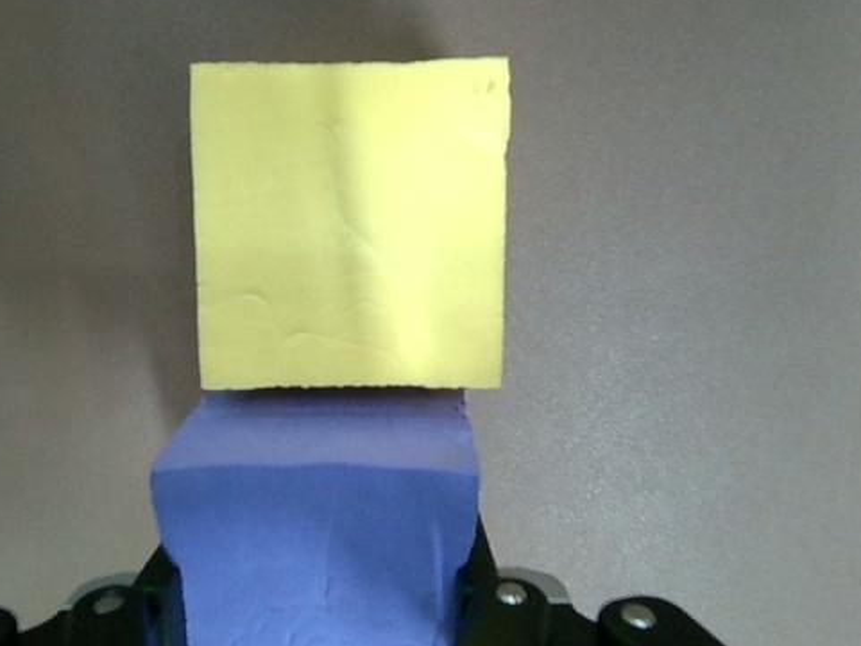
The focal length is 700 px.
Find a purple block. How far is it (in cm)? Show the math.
Location: (319, 509)
Endpoints: (165, 546), (469, 546)
Apparent size = 469 − 165 = 304 px
Real size ≈ 5.5 cm
Distance = focal length × real size / apparent size = 700 × 5.5 / 304 = 12.7 cm
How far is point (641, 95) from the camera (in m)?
0.183
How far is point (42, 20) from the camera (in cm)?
18.6
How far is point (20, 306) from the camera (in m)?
0.200
